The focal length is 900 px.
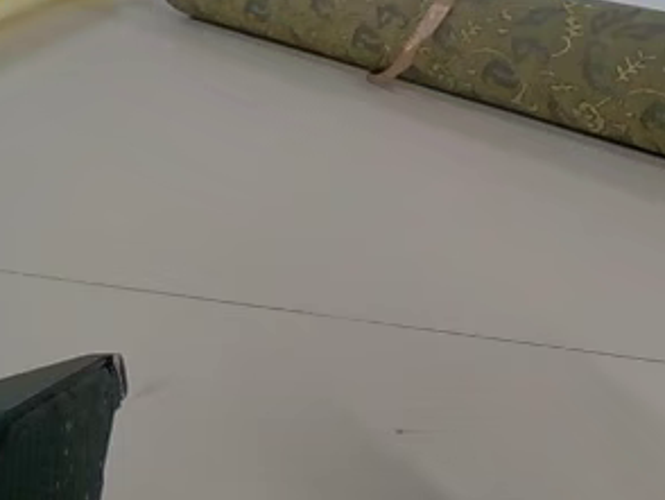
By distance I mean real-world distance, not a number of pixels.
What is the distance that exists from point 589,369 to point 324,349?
2.25 inches

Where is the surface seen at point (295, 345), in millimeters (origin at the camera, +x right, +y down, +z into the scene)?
(-8, 21, 194)

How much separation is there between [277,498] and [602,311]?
103mm

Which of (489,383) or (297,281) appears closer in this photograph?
(489,383)

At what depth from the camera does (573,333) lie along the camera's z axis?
20.2 centimetres

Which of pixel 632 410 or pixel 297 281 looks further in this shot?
pixel 297 281

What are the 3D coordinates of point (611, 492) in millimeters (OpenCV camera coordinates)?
(49, 42, 151)

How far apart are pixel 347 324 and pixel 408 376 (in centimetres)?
2.5

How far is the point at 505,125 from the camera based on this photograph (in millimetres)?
343

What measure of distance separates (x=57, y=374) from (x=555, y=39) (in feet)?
0.908

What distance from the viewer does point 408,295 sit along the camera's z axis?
0.712ft

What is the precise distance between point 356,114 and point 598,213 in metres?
0.113

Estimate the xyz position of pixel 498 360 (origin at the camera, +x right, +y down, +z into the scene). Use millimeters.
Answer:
(36, 24, 190)

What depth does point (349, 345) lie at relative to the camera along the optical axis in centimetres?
19.4

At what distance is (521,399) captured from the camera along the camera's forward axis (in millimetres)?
177

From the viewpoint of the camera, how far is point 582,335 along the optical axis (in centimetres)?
20.1

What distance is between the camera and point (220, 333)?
0.197 meters

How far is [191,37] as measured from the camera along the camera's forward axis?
1.469 ft

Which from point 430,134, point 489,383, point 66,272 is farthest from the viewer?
point 430,134

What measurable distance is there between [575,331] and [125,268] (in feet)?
0.359

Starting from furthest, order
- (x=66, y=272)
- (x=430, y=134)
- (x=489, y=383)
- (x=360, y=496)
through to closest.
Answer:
1. (x=430, y=134)
2. (x=66, y=272)
3. (x=489, y=383)
4. (x=360, y=496)

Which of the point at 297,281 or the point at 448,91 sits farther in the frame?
the point at 448,91

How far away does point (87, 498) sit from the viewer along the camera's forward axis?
3.58 inches
